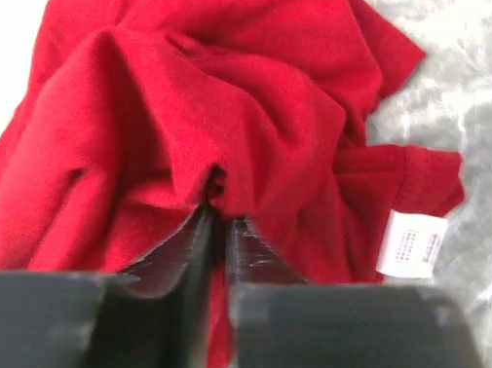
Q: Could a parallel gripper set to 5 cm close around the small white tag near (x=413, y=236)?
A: yes
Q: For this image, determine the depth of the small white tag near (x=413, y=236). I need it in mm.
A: Roughly 153 mm.
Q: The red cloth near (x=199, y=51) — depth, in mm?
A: Roughly 168 mm from the viewpoint.
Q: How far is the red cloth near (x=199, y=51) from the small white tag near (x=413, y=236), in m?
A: It's about 0.119 m.
